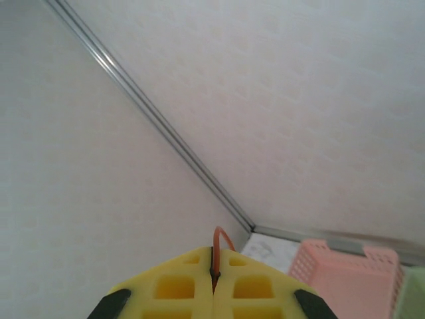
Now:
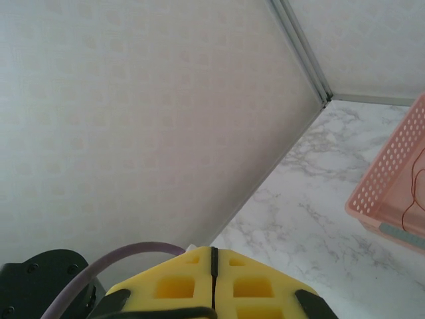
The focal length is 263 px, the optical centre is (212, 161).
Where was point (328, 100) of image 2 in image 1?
[251, 230]
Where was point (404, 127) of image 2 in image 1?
[293, 272]
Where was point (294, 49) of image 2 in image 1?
[215, 195]
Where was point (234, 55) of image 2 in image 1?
[163, 208]
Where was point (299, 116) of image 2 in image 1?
[229, 247]
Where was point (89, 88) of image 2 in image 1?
[26, 260]
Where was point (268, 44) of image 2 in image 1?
[192, 194]
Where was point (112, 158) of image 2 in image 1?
out of view
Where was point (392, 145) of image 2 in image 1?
hidden
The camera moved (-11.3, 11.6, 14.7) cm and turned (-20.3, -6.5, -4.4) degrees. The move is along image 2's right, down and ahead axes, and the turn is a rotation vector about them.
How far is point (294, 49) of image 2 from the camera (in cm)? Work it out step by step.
Match in image 1: (215, 195)
Lens distortion: small
With the camera's turn undone = (215, 195) rotated by (20.3, 6.5, 4.4) degrees = (247, 102)
Disparity in y = 102 − 49 = 53 px
Pixels from centre = 102 − 161 = -59 px
Depth = (focal length × move down − pixels from centre × move ahead) ÷ disparity = (263 × 11.6 − (-59) × 14.7) ÷ 53 = (3050.8 − (-867.3)) ÷ 53 = 3918.1 ÷ 53 = 73.9 cm
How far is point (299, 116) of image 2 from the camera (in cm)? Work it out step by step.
Match in image 1: (229, 247)
Lens distortion: small
With the camera's turn undone = (229, 247) rotated by (20.3, 6.5, 4.4) degrees = (255, 154)
Disparity in x = 255 − 299 = -44 px
Pixels from centre = 255 − 212 = 43 px
Depth = (focal length × move right − pixels from centre × move ahead) ÷ disparity = (263 × (-11.3) − 43 × 14.7) ÷ (-44) = (-2971.9 − 632.1) ÷ (-44) = -3604 ÷ (-44) = 81.9 cm
